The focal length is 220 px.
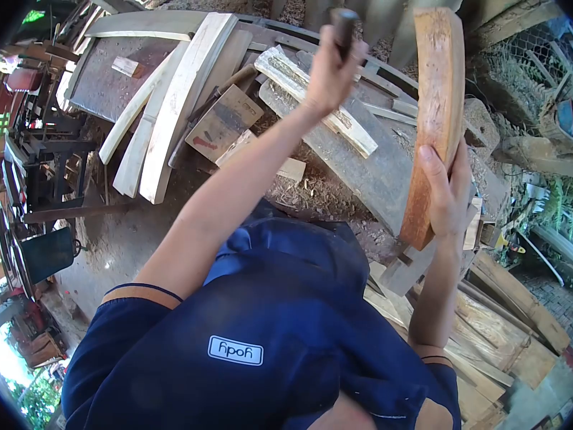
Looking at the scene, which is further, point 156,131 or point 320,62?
point 156,131

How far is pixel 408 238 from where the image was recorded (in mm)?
258

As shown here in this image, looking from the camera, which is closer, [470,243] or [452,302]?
[452,302]

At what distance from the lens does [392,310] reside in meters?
0.986

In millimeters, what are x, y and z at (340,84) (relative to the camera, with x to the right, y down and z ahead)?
(63, -155, 224)

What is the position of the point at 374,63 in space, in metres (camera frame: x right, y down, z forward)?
(0.282, -0.500, 0.553)

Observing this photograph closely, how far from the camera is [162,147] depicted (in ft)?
1.790

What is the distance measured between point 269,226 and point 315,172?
273 millimetres

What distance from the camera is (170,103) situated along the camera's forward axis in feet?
1.668

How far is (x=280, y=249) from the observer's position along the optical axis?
339mm

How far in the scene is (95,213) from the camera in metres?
1.325

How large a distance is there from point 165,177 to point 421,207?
0.644 metres

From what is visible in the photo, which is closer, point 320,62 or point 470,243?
point 320,62

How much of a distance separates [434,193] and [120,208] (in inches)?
71.60

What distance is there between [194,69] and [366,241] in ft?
2.266

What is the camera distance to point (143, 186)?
0.607 m

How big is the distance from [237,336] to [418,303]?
29.0 centimetres

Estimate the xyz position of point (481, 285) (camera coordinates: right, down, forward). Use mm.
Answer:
(1147, 416, 861)

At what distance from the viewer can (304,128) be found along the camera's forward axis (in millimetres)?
262

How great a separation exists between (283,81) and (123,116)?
1.989 ft

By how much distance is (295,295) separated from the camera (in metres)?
0.186
